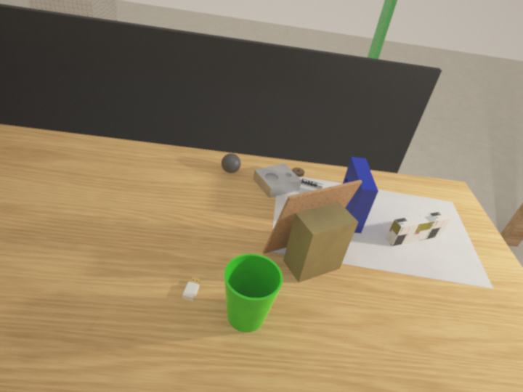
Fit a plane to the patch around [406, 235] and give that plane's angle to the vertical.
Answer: 0 deg
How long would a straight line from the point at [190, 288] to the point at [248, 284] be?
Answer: 3.2 in
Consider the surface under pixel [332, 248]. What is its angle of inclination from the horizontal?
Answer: 90 deg
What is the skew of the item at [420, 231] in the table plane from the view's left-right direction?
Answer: 21 deg
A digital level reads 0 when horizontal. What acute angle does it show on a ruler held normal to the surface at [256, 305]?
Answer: 8 deg
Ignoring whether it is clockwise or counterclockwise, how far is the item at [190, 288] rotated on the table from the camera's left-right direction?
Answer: 78 deg
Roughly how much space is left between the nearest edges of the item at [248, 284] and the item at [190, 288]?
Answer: 1.9 in
